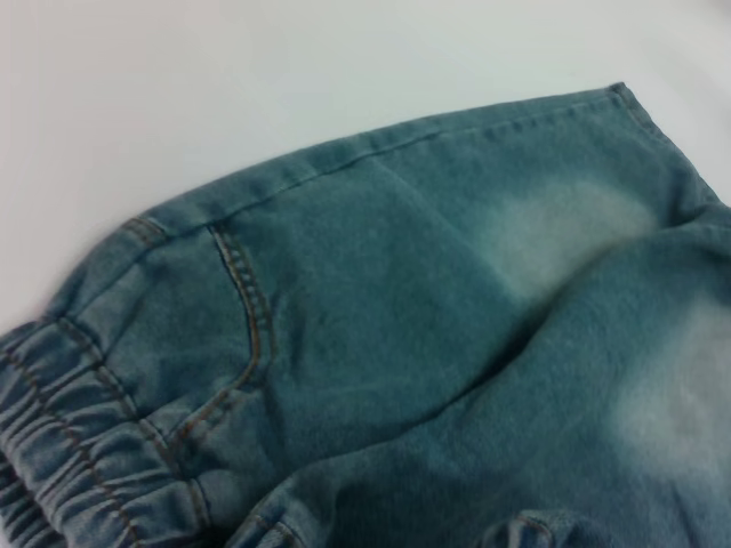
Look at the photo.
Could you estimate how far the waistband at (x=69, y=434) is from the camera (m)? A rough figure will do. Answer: 0.22 m, roughly.
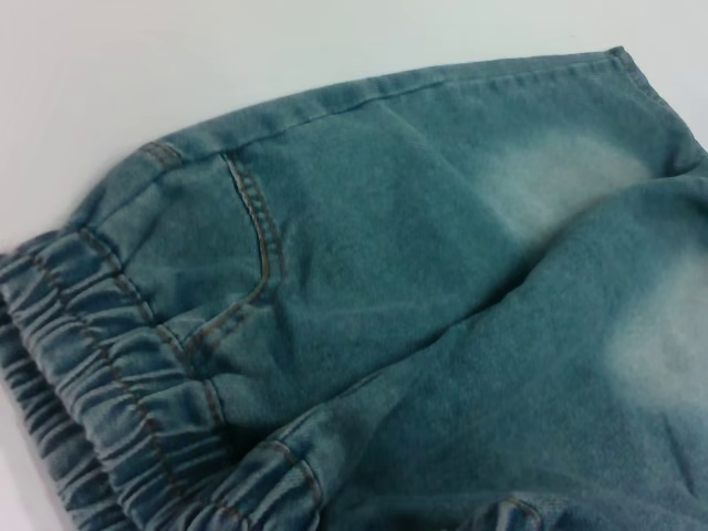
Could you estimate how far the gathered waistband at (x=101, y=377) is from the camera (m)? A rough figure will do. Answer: 0.21 m, roughly.
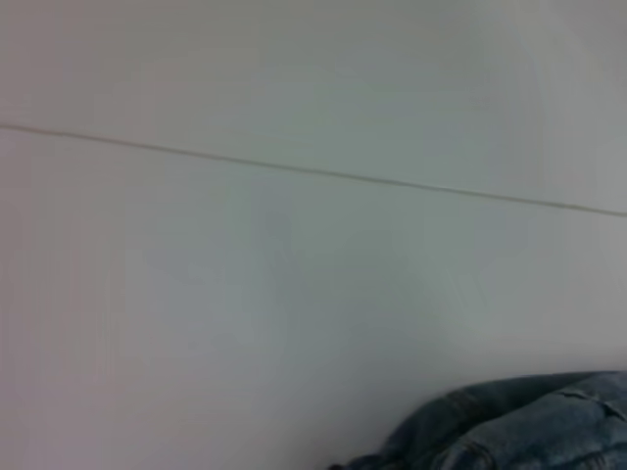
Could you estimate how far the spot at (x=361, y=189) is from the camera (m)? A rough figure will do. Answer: 0.35 m, roughly.
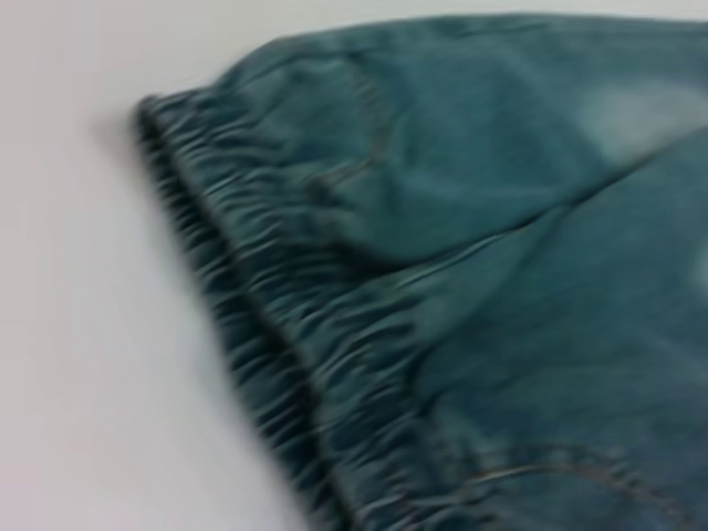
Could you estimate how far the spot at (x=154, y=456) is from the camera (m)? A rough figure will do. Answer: 0.20 m, roughly.
